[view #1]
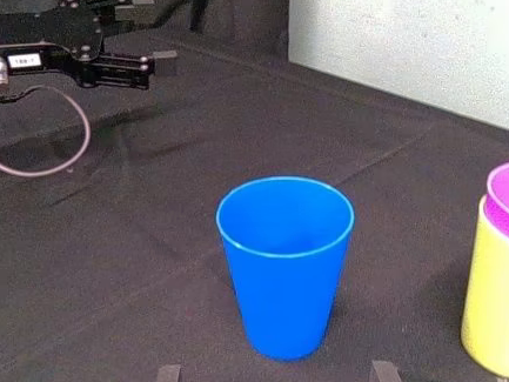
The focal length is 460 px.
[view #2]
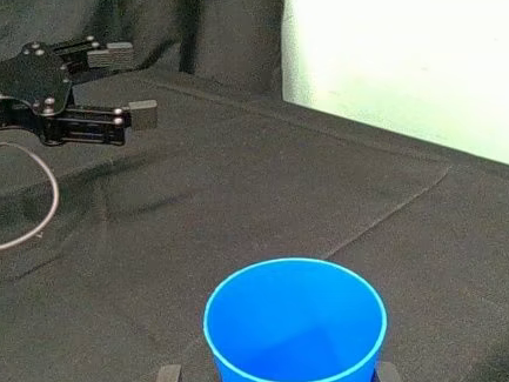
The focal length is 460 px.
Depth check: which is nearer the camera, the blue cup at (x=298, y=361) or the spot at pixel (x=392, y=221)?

blue cup at (x=298, y=361)

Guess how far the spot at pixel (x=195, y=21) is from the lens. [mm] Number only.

821

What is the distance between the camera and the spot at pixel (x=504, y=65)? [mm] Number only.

652

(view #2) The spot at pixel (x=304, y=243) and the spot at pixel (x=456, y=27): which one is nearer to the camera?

spot at pixel (x=304, y=243)

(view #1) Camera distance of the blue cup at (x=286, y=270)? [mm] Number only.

196

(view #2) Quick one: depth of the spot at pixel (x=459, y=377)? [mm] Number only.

227

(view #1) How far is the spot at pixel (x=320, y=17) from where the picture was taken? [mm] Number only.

949

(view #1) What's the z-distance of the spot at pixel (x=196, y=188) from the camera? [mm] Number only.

393

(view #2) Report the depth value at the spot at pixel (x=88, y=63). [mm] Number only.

360

